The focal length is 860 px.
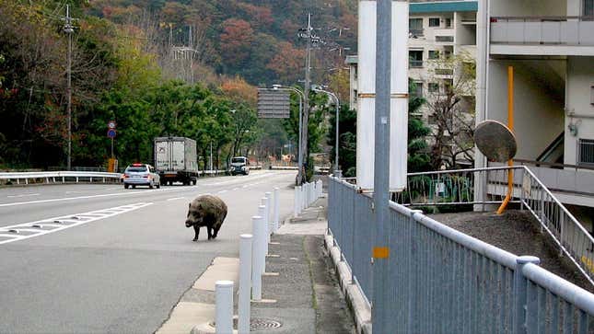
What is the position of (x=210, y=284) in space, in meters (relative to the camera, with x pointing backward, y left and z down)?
(-13.06, 1.31, 1.79)

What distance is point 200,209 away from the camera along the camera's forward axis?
18672 millimetres

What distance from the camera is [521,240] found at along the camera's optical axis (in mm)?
18250

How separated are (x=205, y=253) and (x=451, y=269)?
40.6 ft

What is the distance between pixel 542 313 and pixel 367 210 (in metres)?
6.42

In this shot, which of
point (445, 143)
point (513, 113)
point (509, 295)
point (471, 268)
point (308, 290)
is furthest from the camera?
point (445, 143)

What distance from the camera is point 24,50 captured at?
2163 inches

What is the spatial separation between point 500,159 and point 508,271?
16945 millimetres

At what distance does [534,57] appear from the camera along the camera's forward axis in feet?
86.1

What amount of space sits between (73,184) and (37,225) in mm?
34110

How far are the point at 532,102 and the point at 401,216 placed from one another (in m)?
23.0

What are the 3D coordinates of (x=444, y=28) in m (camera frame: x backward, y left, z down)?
(-70.00, -11.96, -11.22)

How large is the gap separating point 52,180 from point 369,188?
162 ft

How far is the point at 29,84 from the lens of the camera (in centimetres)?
5612

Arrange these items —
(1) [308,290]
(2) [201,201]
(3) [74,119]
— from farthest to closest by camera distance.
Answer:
(3) [74,119] > (2) [201,201] > (1) [308,290]

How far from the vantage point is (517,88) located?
2822 cm

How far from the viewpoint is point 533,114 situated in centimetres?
2891

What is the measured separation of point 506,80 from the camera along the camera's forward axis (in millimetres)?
27172

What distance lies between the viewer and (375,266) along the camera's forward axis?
747 cm

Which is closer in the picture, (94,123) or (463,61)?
(463,61)

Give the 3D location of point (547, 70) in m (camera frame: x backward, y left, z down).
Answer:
(-27.92, -8.11, -3.13)

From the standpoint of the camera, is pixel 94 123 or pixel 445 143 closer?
pixel 445 143

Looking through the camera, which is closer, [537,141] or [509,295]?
[509,295]
